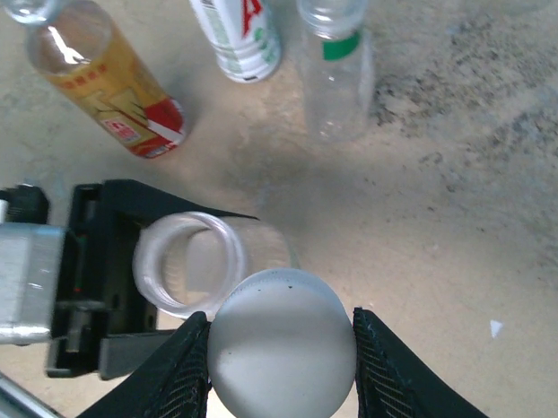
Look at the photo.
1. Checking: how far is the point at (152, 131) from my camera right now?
32.3cm.
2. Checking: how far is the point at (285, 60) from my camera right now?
37.4cm.
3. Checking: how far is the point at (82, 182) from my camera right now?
37.5cm.
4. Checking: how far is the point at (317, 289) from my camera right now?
9.4cm.
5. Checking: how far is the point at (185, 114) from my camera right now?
37.6cm.
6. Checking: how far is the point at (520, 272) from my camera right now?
28.7cm.
